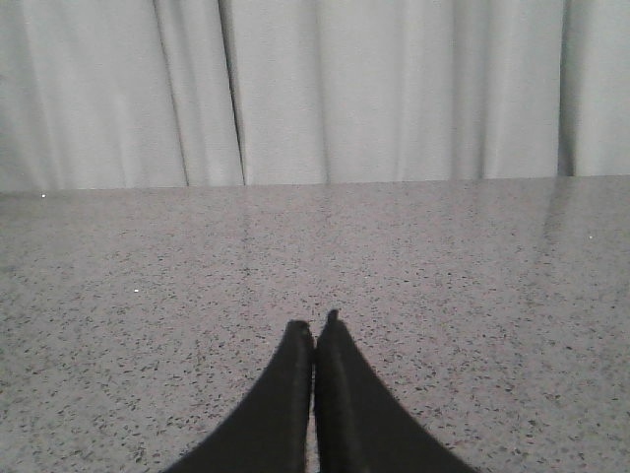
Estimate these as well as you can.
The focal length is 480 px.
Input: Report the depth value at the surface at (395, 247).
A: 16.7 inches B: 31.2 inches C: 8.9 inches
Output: A
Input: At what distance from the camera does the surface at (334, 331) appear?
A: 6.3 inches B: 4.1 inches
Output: B
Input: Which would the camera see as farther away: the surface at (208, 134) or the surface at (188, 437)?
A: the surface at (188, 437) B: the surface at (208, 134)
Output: B
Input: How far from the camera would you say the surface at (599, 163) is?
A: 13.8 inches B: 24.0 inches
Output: B
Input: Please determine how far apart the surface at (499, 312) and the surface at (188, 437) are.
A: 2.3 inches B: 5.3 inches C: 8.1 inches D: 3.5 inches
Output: C
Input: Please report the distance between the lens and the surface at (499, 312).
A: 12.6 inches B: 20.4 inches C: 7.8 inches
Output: A
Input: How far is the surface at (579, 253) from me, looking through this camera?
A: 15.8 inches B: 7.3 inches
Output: A
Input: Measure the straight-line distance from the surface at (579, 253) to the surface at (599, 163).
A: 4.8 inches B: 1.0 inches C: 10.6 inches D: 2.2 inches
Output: C
